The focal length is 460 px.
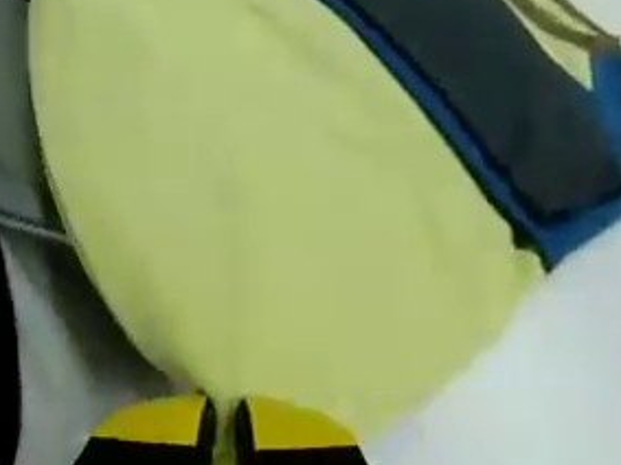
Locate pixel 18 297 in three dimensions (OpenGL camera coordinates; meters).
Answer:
(-0.158, -0.040, -0.220)

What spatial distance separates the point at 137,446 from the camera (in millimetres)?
81

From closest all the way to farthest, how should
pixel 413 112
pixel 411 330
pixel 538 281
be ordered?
pixel 411 330 < pixel 538 281 < pixel 413 112

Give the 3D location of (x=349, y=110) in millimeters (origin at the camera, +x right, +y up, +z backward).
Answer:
(24, 68, -258)

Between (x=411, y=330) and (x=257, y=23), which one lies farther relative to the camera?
(x=257, y=23)

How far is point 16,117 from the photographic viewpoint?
25.2 centimetres

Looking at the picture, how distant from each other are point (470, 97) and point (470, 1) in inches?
3.80

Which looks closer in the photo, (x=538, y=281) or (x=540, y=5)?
(x=538, y=281)

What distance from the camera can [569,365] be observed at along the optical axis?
0.750 feet

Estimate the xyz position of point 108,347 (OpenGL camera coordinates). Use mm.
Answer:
(-110, -68, -240)

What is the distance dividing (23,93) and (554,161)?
359 millimetres

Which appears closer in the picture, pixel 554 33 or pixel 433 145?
pixel 433 145

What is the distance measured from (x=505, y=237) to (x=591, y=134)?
10.7 cm

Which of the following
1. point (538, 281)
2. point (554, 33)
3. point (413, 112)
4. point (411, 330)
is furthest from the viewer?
point (554, 33)

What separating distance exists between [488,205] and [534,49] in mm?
136

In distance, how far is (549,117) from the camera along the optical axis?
27.4cm

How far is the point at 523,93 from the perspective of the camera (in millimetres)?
280

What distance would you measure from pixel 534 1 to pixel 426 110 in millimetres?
164

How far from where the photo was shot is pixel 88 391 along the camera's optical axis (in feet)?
0.754

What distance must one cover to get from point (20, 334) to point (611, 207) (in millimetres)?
359

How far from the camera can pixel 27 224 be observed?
207mm

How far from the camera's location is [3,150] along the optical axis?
0.729 feet

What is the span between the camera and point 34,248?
0.782 ft
